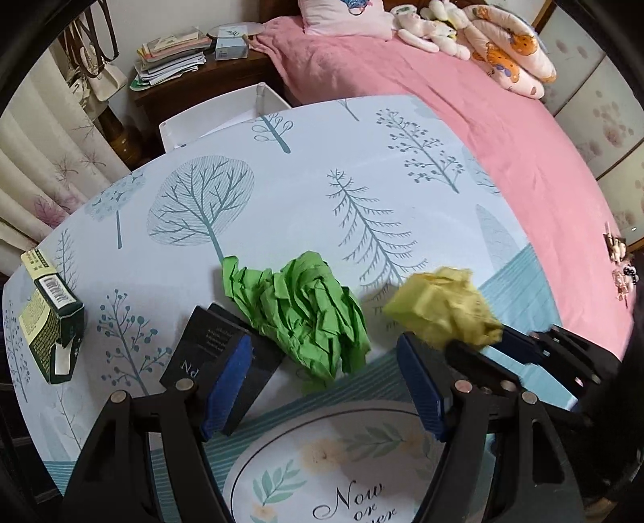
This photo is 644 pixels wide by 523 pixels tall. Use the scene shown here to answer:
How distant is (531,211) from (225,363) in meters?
0.666

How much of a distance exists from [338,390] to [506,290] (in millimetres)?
182

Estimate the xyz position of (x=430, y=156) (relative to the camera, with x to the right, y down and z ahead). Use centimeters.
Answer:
(11.5, -12.1, 22.4)

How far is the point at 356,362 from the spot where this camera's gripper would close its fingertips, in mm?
26

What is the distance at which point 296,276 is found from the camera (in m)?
0.134

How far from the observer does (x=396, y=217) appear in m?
0.194

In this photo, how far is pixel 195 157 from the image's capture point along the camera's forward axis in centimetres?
18.9

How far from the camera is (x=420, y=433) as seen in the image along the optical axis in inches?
5.75

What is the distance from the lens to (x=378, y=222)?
19.0 cm

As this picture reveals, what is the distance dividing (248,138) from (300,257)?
142 millimetres

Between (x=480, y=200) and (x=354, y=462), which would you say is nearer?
(x=354, y=462)

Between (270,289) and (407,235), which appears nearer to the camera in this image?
(270,289)

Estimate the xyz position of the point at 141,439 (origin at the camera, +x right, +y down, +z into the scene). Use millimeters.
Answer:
(-66, 61, 56)

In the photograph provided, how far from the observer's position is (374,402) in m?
0.151

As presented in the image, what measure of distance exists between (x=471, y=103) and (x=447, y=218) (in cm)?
67.1

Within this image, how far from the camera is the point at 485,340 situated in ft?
0.404

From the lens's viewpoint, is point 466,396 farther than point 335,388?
No

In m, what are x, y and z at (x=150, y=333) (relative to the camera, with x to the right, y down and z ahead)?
(-0.122, 0.044, 0.143)

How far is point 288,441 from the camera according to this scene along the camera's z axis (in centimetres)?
13.6

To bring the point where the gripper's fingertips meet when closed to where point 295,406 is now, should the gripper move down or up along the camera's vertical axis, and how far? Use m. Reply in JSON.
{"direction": "down", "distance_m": 0.053}

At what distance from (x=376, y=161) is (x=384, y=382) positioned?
0.187 metres

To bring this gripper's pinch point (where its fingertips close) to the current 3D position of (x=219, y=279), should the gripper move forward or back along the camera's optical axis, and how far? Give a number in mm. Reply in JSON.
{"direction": "forward", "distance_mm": 31}

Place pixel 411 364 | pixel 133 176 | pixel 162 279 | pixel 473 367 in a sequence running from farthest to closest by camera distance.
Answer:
pixel 133 176, pixel 162 279, pixel 473 367, pixel 411 364

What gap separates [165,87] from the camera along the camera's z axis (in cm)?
46.6

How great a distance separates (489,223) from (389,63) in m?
0.628

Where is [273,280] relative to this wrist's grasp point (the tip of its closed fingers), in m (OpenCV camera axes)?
(-0.026, -0.030, 0.005)

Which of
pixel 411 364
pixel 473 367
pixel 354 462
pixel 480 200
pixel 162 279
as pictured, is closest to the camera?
pixel 411 364
